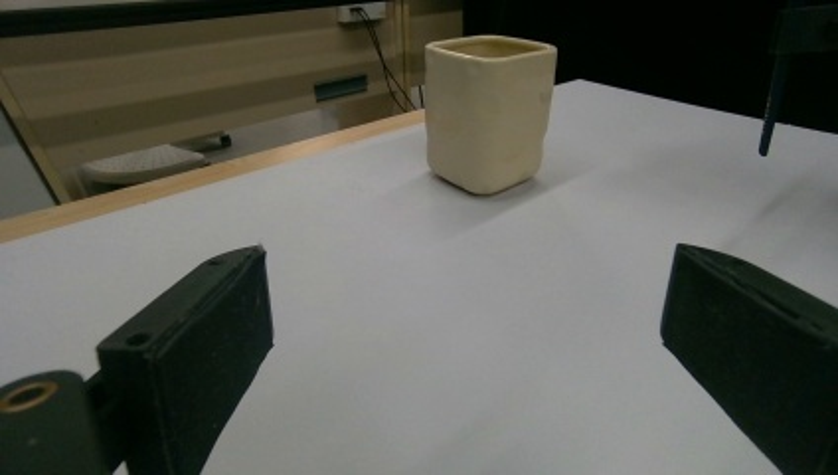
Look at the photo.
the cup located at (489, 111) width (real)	97 millimetres
